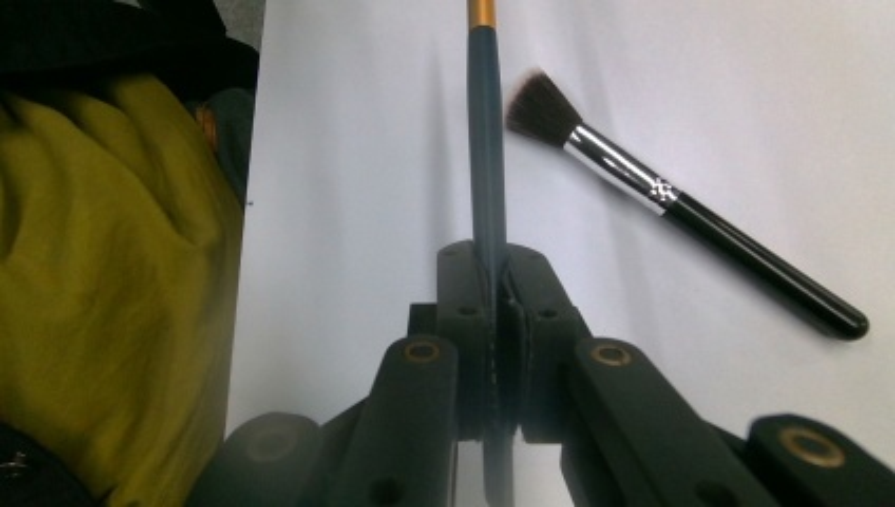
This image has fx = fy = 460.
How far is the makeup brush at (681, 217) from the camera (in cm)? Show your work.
Actual span ≈ 14.3 cm
Opposite edges: (518, 94), (844, 339)
Span in pixels = √((844 - 518)² + (339 - 94)²) = 408 px
Distance from the camera = focal length × actual span / span in pixels = 460 × 14.3 / 408 = 16.1 cm
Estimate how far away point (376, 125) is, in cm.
20.2
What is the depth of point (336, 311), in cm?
18.1
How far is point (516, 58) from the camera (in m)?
0.204
